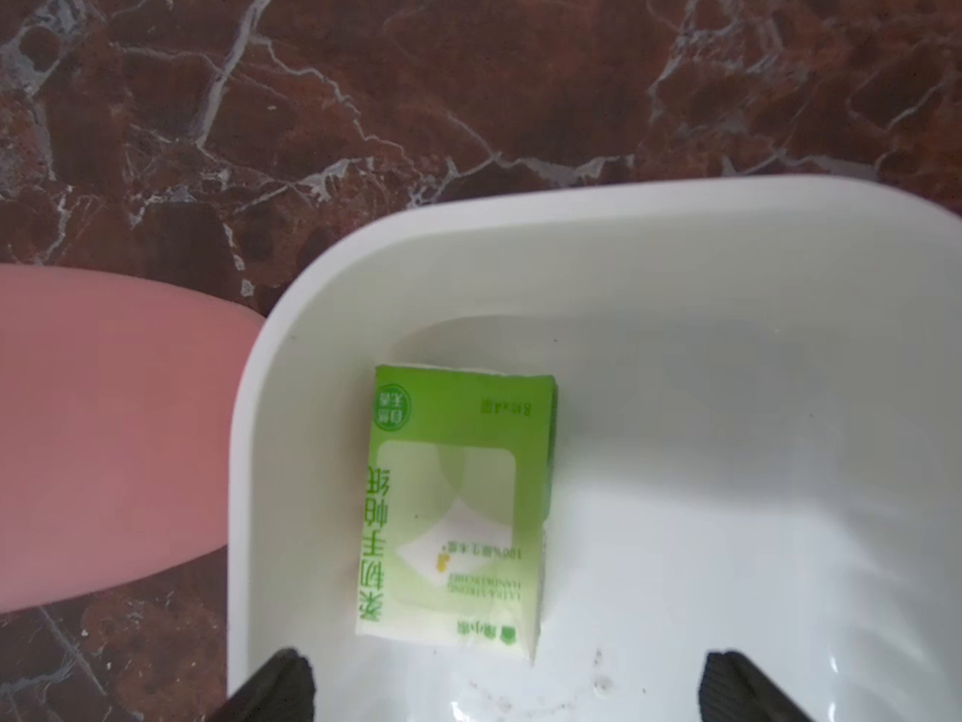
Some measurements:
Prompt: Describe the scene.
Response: A white bin with rounded corners sits on a dark reddish-brown marbled surface, with a green and white tissue packet inside it. A smooth pink object is partly visible to the left of the bin. Two dark gripper fingertips show at the bottom edge.

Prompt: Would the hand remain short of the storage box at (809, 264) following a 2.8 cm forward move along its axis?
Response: Yes

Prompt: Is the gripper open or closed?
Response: The gripper is open, with its two dark fingertips well apart.

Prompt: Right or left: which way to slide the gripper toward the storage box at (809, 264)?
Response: Right

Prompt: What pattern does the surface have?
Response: It has a reddish-brown marble look with pale veins.

